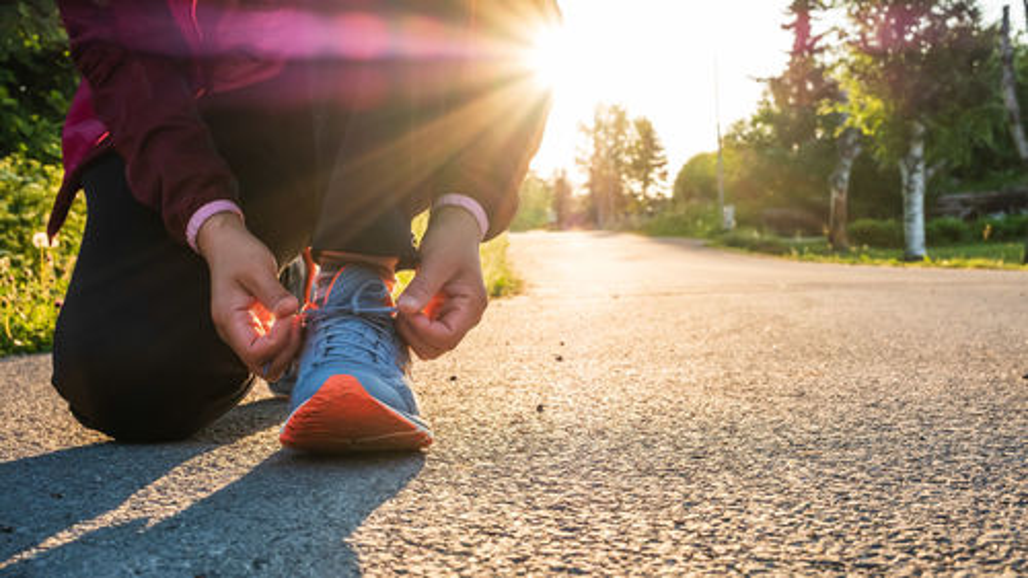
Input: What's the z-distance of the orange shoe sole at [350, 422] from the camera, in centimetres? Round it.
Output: 77 centimetres
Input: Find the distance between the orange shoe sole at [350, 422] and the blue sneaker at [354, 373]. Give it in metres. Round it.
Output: 0.04 metres
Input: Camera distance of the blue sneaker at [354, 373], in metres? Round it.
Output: 0.76 metres
